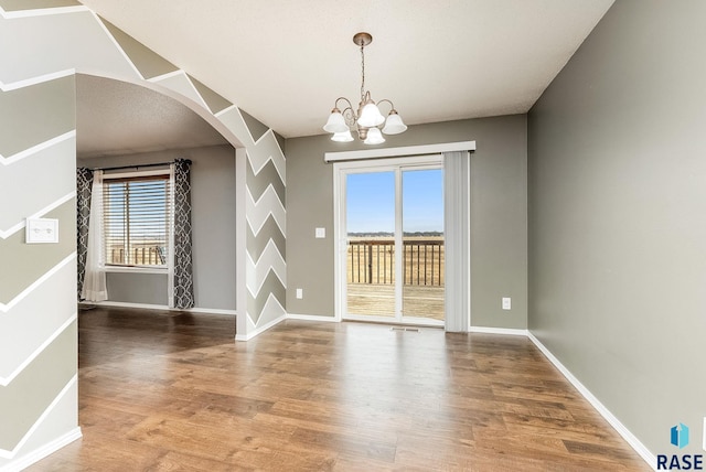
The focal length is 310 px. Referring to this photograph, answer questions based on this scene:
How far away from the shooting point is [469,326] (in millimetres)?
3535

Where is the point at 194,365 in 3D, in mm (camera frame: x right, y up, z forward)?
(-1341, -1098, 2648)

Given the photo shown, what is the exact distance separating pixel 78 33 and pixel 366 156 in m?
2.69

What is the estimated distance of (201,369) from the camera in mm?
2557

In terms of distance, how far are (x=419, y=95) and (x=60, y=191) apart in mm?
2738

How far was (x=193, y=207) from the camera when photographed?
4.62 meters

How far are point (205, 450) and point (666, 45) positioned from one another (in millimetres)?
2866

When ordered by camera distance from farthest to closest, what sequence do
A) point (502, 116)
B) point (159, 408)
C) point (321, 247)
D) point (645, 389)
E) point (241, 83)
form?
point (321, 247)
point (502, 116)
point (241, 83)
point (159, 408)
point (645, 389)

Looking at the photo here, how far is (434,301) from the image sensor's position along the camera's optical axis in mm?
4141

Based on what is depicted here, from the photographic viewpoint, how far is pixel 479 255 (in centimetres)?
351

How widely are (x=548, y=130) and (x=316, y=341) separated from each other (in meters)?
2.94

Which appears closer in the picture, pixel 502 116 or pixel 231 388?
pixel 231 388

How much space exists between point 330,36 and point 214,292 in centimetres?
376

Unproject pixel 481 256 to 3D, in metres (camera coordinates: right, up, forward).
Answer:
(1.44, -0.23, 3.51)

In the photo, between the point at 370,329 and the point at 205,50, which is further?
the point at 370,329

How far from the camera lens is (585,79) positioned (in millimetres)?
2076

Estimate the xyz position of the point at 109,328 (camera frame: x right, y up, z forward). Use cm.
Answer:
(-295, -112, 379)

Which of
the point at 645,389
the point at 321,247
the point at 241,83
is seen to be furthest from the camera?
the point at 321,247

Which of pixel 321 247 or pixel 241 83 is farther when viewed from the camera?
pixel 321 247

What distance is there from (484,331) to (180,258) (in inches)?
163

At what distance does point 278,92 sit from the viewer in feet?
9.39

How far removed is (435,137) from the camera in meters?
3.63

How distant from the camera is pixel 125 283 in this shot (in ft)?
16.1
